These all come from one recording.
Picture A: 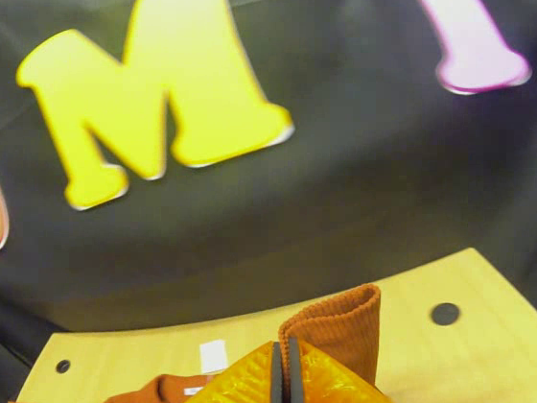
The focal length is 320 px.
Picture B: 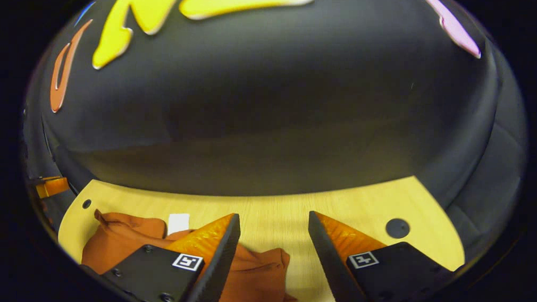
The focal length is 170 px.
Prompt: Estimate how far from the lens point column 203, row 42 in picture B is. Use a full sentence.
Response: The camera sees point column 203, row 42 in picture B at a depth of 14.9 cm.

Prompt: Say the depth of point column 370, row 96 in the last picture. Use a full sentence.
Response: Seen from the camera, point column 370, row 96 in the last picture lies at a depth of 18.5 cm.

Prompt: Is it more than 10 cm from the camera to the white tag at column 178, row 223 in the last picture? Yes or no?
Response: Yes

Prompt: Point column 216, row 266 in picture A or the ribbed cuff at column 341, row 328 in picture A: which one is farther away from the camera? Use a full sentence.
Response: Given point column 216, row 266 in picture A and the ribbed cuff at column 341, row 328 in picture A, the farther one from the lens is point column 216, row 266 in picture A.

